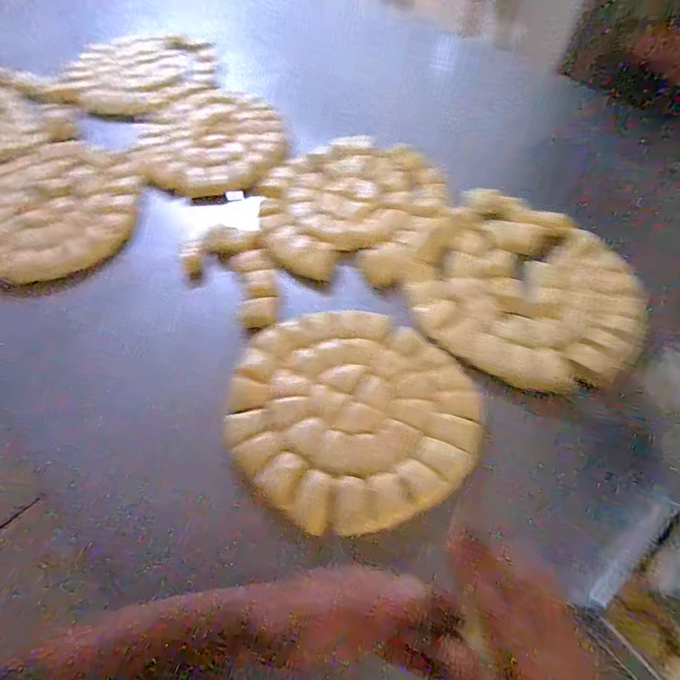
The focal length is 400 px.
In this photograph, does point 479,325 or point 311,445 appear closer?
point 311,445

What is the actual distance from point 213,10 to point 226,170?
33.16 inches

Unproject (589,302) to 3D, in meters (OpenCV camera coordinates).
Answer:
(0.332, -0.049, 0.541)

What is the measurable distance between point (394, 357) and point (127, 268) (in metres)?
0.41

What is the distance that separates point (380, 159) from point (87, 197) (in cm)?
48.8

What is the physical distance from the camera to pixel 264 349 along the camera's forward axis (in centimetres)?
50.2

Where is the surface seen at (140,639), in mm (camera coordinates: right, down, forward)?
(-149, 223, 300)

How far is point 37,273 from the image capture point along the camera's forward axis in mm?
562

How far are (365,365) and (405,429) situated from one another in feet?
0.30

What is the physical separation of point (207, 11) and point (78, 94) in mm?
631

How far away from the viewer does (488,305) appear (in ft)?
1.76

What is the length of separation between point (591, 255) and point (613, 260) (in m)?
0.03

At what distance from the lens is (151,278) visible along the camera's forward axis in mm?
569

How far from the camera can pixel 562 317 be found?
527mm

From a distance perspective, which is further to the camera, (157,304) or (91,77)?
(91,77)

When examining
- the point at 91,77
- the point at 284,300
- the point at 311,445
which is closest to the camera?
the point at 311,445

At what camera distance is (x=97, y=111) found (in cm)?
79.8

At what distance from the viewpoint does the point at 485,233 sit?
59.9cm

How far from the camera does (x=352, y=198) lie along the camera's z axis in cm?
64.4

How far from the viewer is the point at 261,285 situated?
576mm

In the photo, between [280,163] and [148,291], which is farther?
[280,163]

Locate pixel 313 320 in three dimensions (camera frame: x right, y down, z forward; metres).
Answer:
(-0.035, -0.025, 0.530)

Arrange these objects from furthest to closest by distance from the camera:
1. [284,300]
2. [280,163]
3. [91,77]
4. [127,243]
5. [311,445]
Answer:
[91,77] → [280,163] → [127,243] → [284,300] → [311,445]
